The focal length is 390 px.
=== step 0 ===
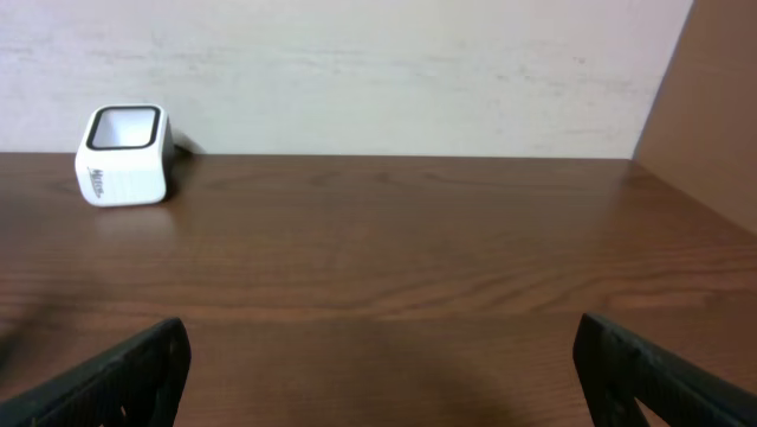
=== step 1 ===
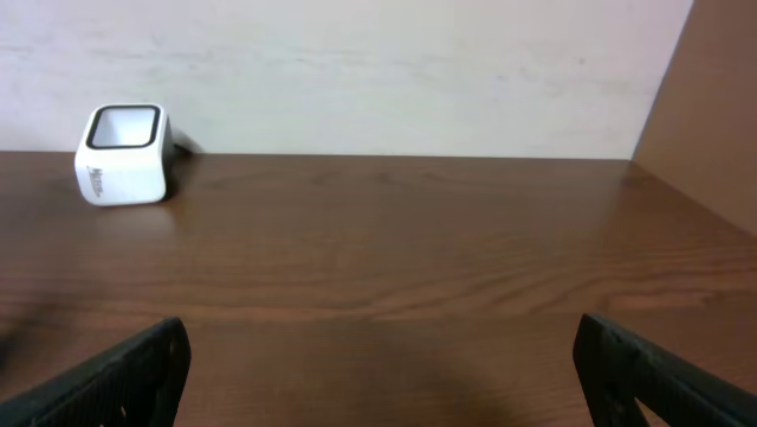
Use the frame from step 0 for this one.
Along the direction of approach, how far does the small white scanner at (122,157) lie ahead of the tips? 13 inches
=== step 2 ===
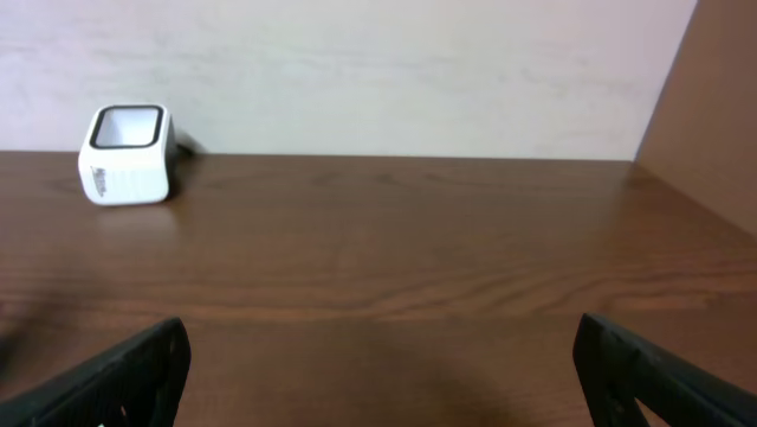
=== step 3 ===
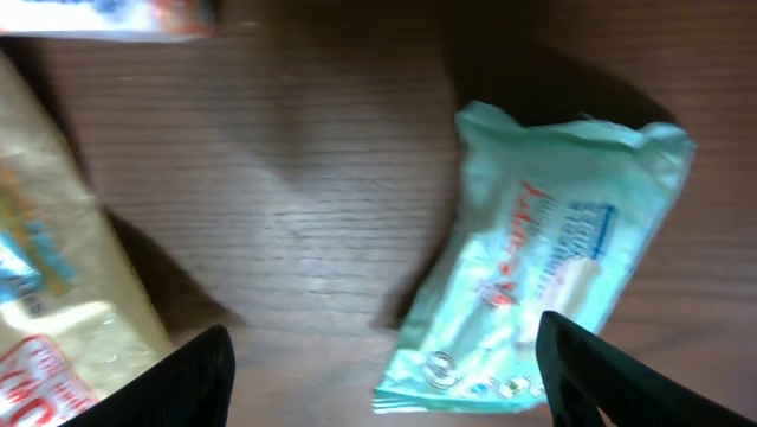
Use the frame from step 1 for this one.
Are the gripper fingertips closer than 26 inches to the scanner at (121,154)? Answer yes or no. yes
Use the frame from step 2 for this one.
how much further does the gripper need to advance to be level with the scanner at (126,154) 13 inches
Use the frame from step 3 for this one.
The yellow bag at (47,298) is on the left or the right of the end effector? left
